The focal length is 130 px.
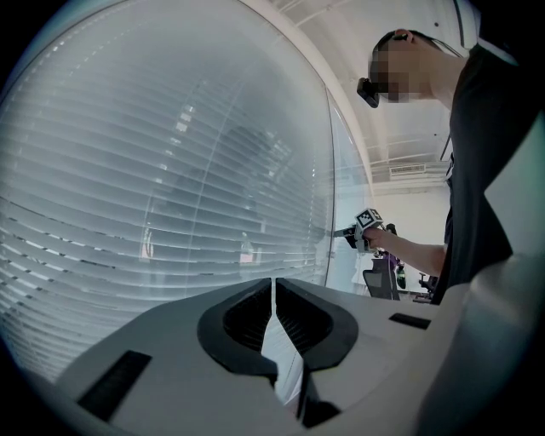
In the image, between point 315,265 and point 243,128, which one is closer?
point 243,128

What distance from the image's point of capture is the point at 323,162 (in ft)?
1.670

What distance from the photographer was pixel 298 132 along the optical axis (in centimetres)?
38.8

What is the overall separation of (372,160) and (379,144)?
62.1cm

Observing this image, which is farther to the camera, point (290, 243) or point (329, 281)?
point (329, 281)

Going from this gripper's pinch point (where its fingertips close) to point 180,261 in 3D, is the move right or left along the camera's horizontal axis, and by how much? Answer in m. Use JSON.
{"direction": "left", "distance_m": 0.147}

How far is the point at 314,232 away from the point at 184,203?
1.302 ft

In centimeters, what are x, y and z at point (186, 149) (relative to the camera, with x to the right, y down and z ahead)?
(-13.5, -10.9, 17.1)

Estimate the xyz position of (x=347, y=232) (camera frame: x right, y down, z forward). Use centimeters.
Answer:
(30.2, 6.2, 46.2)

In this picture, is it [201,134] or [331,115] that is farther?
[331,115]

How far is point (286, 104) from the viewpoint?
34.9cm

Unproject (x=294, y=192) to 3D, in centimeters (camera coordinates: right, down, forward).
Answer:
(6.5, -7.0, 36.0)

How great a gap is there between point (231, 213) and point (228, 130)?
0.165 m

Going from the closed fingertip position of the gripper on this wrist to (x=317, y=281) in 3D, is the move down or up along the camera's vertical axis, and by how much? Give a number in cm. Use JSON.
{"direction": "down", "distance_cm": 20.2}

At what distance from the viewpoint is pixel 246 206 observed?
0.253 m

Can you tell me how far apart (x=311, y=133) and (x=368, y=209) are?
14.36 inches

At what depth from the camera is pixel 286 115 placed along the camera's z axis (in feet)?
1.135

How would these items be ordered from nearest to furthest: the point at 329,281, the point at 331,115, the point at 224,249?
the point at 224,249, the point at 329,281, the point at 331,115

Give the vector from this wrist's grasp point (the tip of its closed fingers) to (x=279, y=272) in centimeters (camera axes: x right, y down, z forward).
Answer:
(1.4, 9.2, 20.8)

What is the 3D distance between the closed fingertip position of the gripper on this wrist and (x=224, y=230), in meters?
0.146

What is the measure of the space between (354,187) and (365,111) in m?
1.940

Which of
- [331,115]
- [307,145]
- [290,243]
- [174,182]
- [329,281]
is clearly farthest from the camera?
[331,115]

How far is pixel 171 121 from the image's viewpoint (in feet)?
0.481

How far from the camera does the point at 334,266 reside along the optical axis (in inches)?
22.19

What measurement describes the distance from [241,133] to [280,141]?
126 millimetres

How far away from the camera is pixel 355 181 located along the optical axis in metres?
0.990

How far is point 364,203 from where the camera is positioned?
4.401ft
